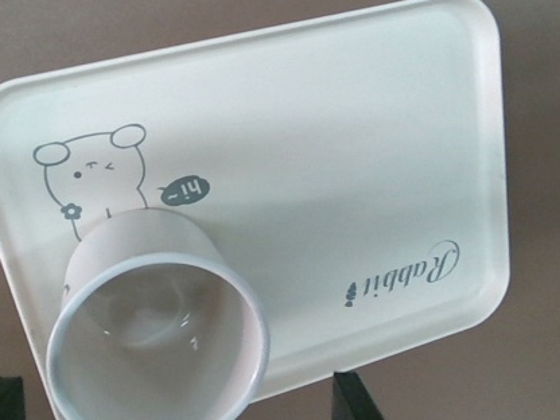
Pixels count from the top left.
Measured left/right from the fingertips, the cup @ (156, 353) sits 1 inch to the left.
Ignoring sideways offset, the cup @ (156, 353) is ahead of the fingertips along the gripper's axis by 5 inches.
